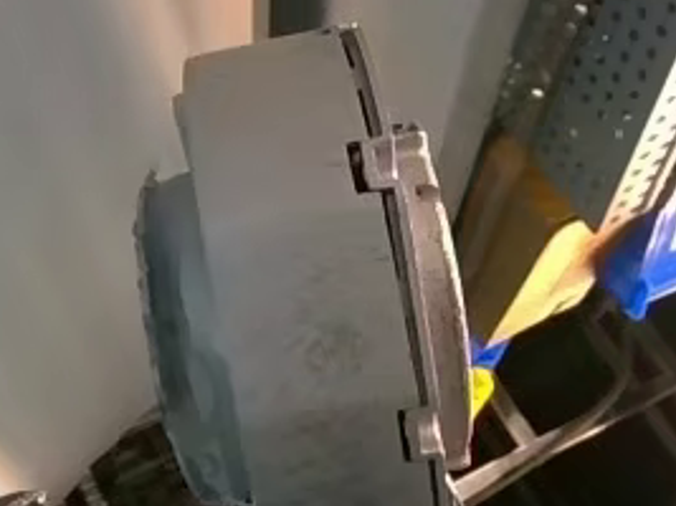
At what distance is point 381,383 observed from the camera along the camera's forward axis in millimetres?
118

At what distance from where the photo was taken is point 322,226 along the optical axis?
0.381 feet

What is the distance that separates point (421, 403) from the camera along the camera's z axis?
0.120 m

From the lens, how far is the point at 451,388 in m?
0.127

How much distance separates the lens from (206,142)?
0.124m
